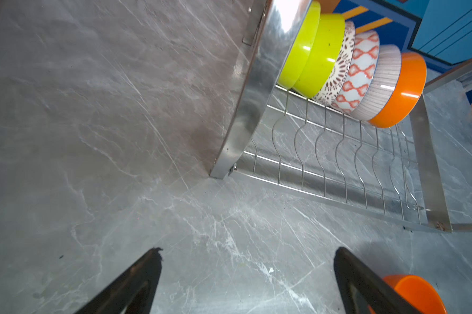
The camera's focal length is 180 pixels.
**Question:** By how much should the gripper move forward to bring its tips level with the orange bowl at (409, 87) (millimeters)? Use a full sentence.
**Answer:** Looking down the gripper's axis, the fingertips are behind the orange bowl at (409, 87) by 207 mm.

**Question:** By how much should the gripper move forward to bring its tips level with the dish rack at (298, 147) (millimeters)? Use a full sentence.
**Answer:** Looking down the gripper's axis, the fingertips are behind the dish rack at (298, 147) by 232 mm.

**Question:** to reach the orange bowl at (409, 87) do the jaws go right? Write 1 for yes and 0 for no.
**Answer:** 1

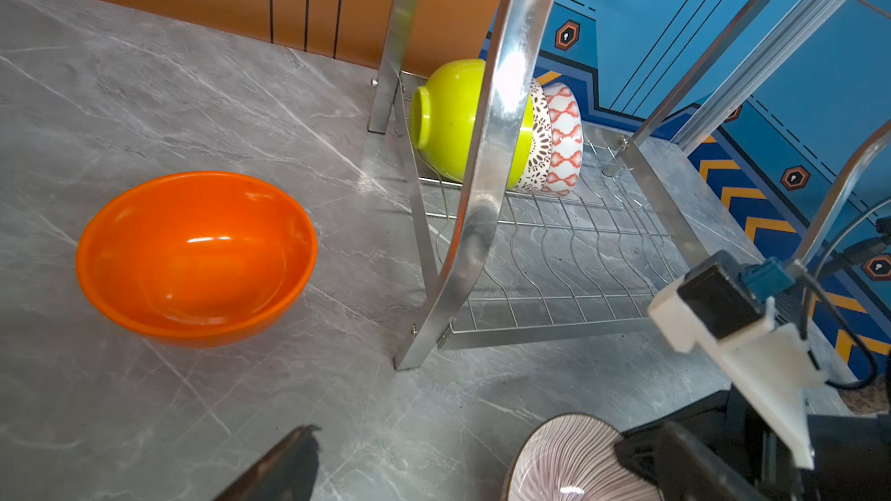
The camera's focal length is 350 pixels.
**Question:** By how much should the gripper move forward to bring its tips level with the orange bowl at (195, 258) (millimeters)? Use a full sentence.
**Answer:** Looking down the gripper's axis, the fingertips are behind the orange bowl by 140 mm.

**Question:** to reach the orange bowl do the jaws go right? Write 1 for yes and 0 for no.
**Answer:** 0

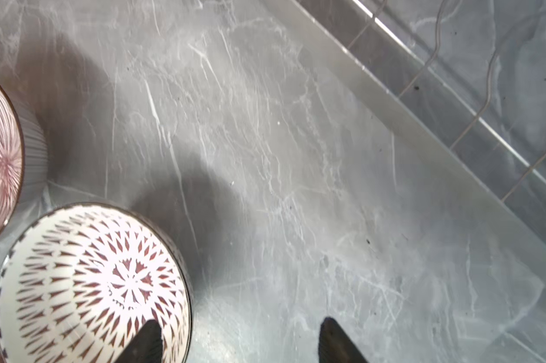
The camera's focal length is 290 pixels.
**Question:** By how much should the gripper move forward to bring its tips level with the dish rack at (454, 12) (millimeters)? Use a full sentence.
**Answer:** Looking down the gripper's axis, the fingertips are behind the dish rack by 168 mm.

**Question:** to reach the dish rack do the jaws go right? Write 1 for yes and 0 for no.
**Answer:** 1

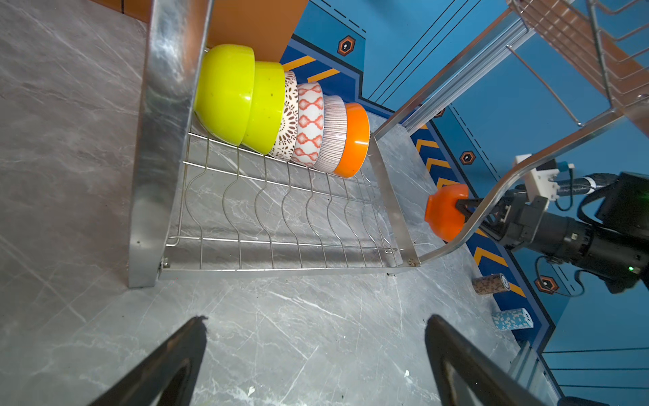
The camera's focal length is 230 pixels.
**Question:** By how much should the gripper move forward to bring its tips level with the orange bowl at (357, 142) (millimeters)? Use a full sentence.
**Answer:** Looking down the gripper's axis, the fingertips are behind the orange bowl at (357, 142) by 271 mm.

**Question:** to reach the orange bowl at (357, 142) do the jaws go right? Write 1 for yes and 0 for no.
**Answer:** 1

